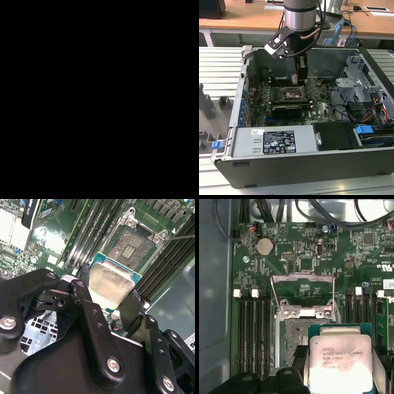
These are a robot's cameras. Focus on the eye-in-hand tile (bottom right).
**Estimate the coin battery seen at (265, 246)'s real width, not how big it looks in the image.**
approx. 0.023 m

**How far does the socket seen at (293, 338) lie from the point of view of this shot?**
approx. 0.256 m

